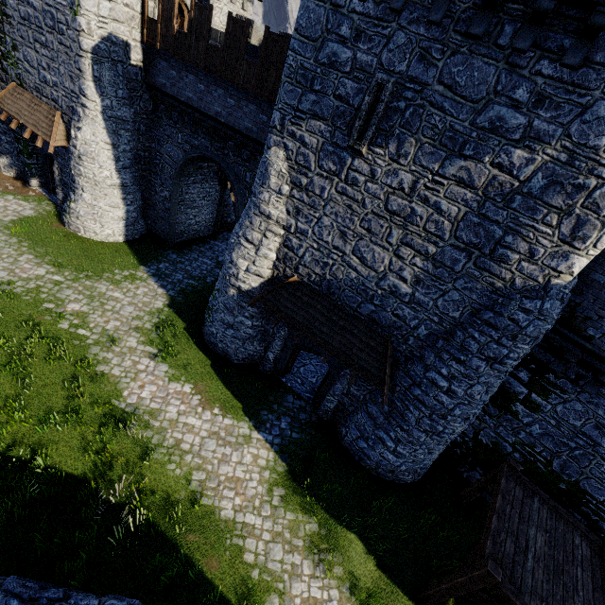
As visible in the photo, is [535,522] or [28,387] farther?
[28,387]

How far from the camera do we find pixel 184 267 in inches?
730

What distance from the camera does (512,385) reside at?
425 inches

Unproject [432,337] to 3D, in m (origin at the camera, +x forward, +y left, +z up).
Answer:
(9.79, -4.21, -1.12)

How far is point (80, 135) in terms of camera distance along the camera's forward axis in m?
15.0

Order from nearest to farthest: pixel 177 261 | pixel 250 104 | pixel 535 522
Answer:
pixel 535 522 < pixel 250 104 < pixel 177 261

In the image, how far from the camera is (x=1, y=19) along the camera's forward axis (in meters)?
15.2

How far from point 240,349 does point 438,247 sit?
9333 millimetres

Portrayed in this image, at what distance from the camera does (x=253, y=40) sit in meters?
16.4

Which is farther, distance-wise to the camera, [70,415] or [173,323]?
[173,323]

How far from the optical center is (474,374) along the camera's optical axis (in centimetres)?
906

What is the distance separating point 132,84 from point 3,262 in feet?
35.0

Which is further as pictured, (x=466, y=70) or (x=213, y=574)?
(x=213, y=574)

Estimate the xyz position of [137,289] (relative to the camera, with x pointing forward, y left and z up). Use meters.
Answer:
(15.73, 8.58, 0.66)

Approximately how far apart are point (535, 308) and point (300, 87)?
912cm

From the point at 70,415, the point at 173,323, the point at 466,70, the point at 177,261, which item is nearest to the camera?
the point at 466,70

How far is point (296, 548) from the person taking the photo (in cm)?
930

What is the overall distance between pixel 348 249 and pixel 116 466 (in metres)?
10.1

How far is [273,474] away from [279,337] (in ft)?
16.9

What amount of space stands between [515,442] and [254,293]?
37.6 ft

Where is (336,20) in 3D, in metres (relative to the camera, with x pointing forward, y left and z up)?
(8.00, -0.89, 7.46)

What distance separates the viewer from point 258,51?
1568 cm

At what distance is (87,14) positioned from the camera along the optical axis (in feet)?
41.1
